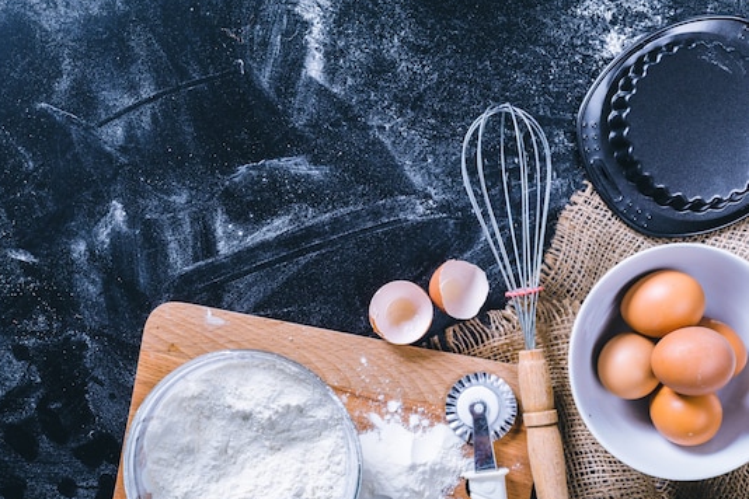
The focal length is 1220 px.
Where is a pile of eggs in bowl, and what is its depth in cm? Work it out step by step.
Pixel: (672, 356)
Edge pixels: (648, 274), (696, 445)
Span in the image = √((696 - 648)² + (445 - 274)²) = 178 px
Physical span ≈ 11.5 cm
Distance = focal length · physical span / span in the image = 1220 · 11.5 / 178 = 78.8 cm
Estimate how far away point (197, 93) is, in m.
0.907
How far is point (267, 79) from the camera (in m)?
0.906
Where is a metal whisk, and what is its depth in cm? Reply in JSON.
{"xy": [521, 255], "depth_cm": 89.4}
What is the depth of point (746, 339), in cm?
81.3
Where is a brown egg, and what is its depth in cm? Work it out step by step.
Pixel: (662, 303)
Edge pixels: (622, 313), (703, 293)
Span in the image = √((703 - 622)² + (313 - 293)²) = 83 px
Physical span ≈ 5.4 cm
Distance = focal length · physical span / span in the image = 1220 · 5.4 / 83 = 79.4 cm
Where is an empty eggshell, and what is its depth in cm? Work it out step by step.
Pixel: (400, 311)
Edge pixels: (370, 300), (431, 324)
Span in the image = √((431 - 370)² + (324 - 300)²) = 66 px
Physical span ≈ 4.6 cm
Distance = focal length · physical span / span in the image = 1220 · 4.6 / 66 = 85.0 cm
